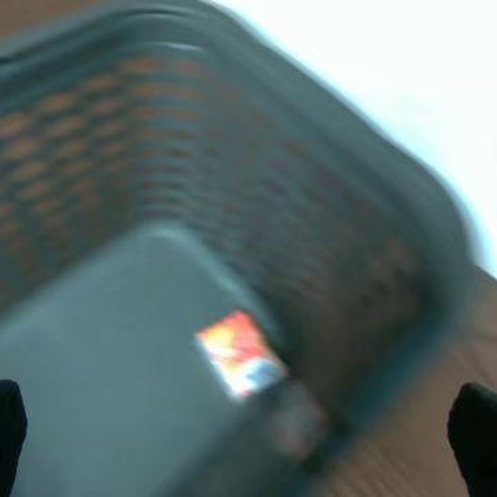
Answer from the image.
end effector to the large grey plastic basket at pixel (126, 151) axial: 31.4 centimeters
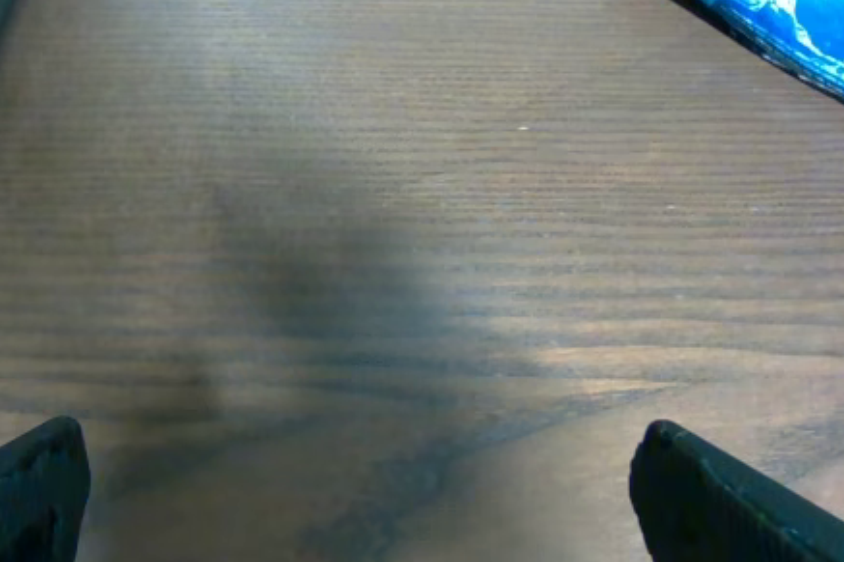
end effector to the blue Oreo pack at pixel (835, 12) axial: 17.8 centimeters
